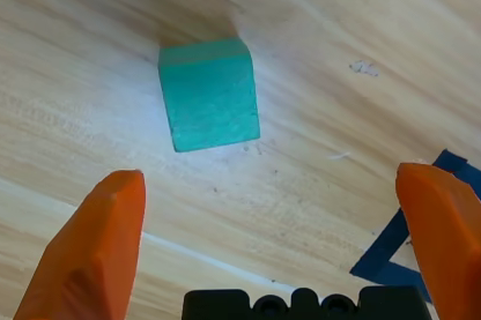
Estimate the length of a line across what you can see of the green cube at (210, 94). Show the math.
True span ≈ 4.0 cm
Edges: (164, 101), (254, 88)
Span in pixels = √((254 - 164)² + (101 - 88)²) = 91 px
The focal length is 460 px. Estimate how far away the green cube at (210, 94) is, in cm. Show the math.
Distance = focal length · true span / span in pixels = 460 · 4.0 / 91 = 20.2 cm
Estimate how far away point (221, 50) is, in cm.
20.7
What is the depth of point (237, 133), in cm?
20.8
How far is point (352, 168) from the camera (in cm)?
27.4
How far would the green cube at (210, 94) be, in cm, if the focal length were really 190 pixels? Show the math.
Distance = focal length · true span / span in pixels = 190 · 4.0 / 91 = 8.4 cm
